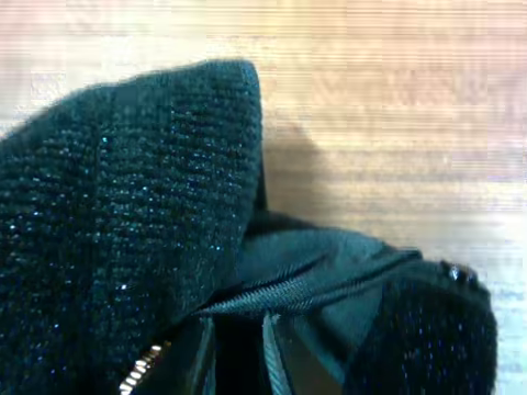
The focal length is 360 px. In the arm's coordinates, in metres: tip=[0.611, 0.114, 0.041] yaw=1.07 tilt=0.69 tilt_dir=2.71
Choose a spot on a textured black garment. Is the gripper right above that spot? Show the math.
Textured black garment: at (88, 219)
Spot straight below the gripper: (246, 311)
Error right in the picture: about -0.037 m
Error up in the picture: about 0.025 m
Picture right, in the arm's axes = (cos(yaw), sin(yaw)) = (cos(1.07), sin(1.07)) = (0.480, 0.877)
Picture up, in the arm's axes = (-sin(yaw), cos(yaw)) = (-0.877, 0.480)
Move = error right * picture right + error up * picture up = -0.037 * (0.480, 0.877) + 0.025 * (-0.877, 0.480) = (-0.040, -0.020) m
Goal = tip + move = (0.611, 0.114) + (-0.040, -0.020) = (0.571, 0.094) m
Distance to move = sqrt((-0.040)^2 + (-0.020)^2) = 0.045 m
Lined up (within 0.02 m)? 0.045 >= 0.02, so no
